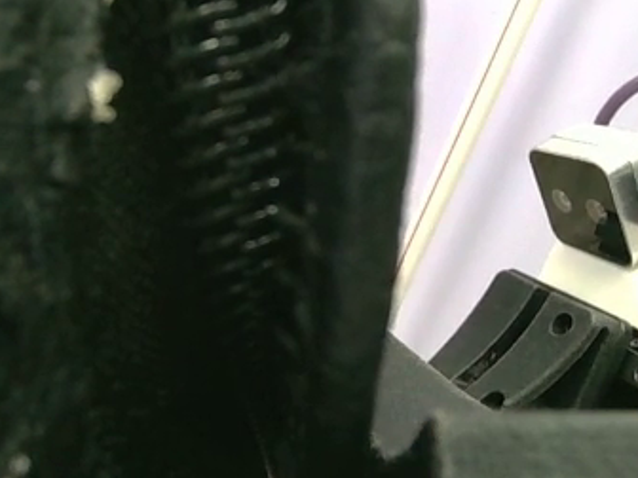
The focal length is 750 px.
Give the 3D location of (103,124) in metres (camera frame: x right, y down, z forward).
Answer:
(-0.019, -0.010, 0.065)

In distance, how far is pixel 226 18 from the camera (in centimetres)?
6.6

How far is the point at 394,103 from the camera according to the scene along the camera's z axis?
6.2 centimetres

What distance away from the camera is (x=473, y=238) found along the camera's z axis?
2.753 ft

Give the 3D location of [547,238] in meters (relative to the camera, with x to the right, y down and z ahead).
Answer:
(0.245, -0.002, 0.804)

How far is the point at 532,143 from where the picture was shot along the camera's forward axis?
2.575 ft

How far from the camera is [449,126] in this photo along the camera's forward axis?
0.818 meters

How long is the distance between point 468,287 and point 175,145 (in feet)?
2.667

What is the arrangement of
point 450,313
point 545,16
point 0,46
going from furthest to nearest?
point 450,313
point 545,16
point 0,46

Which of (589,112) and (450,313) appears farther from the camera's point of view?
(450,313)

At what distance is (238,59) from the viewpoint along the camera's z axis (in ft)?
0.221

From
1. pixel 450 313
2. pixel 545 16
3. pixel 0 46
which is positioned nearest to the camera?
pixel 0 46

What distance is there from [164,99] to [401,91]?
22mm

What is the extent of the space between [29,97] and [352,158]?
26mm

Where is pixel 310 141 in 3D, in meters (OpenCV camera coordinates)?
(-0.001, -0.009, 0.067)

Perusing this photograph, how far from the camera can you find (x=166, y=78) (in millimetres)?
67

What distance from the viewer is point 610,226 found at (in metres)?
0.246

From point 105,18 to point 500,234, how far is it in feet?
2.600

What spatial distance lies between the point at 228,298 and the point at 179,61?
0.078 feet

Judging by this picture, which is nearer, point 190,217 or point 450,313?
point 190,217

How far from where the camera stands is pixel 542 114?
2.535ft

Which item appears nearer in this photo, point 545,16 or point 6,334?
point 6,334

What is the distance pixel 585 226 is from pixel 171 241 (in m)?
0.213
